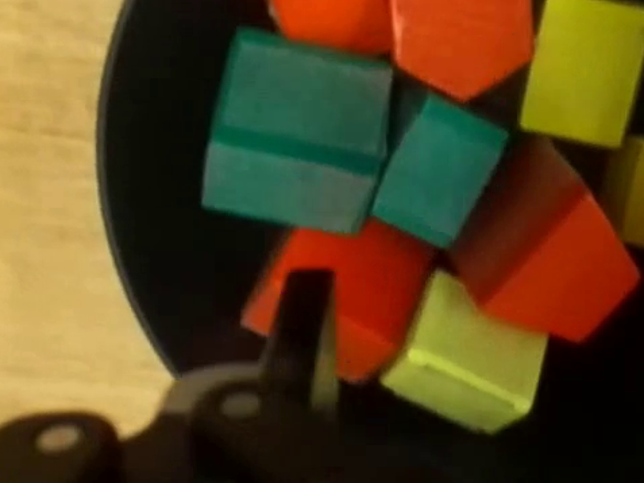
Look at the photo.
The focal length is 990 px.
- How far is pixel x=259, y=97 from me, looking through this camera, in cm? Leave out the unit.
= 23.5
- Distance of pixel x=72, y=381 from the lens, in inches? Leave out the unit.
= 12.4
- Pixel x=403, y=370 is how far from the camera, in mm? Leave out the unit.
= 250
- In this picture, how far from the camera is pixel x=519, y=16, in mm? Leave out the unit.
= 238
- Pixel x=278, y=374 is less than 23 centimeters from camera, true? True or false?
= True.
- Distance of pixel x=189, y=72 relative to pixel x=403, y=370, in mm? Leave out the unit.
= 90
